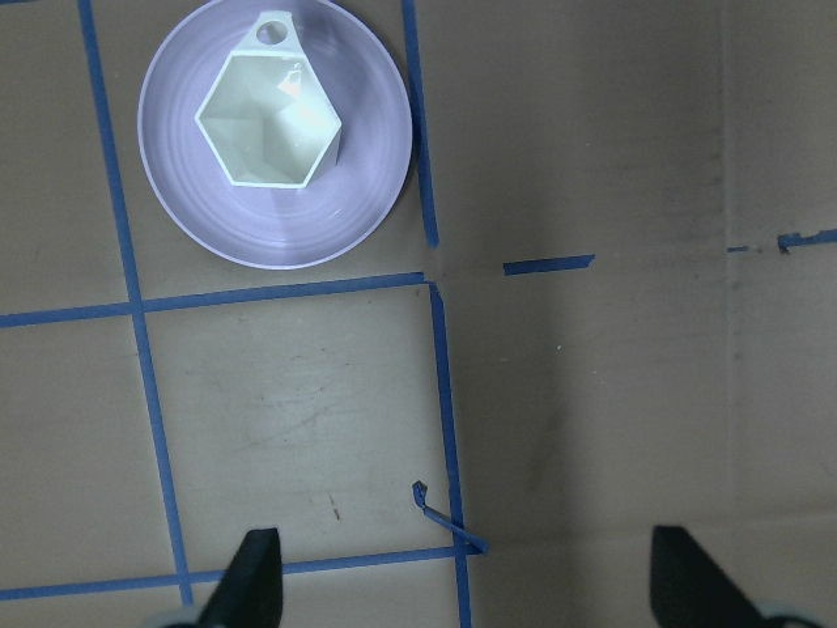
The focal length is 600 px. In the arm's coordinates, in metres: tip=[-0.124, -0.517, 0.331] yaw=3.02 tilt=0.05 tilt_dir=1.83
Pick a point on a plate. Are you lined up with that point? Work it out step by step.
Plate: pixel (263, 236)
Going straight down, the gripper lands at: (429, 322)
Error right in the picture ≈ -0.129 m
Error up in the picture ≈ 0.072 m
Picture right, in the arm's axes = (cos(yaw), sin(yaw)) = (cos(3.02), sin(3.02)) = (-0.993, 0.121)
Picture up, in the arm's axes = (-sin(yaw), cos(yaw)) = (-0.121, -0.993)
Move = error right * picture right + error up * picture up = -0.129 * (-0.993, 0.121) + 0.072 * (-0.121, -0.993) = (0.119, -0.087) m
Goal = tip + move = (-0.124, -0.517) + (0.119, -0.087) = (-0.005, -0.604) m
Length of the move = sqrt(0.119^2 + (-0.087)^2) = 0.147 m
Lined up (within 0.02 m)? 0.147 >= 0.02, so no
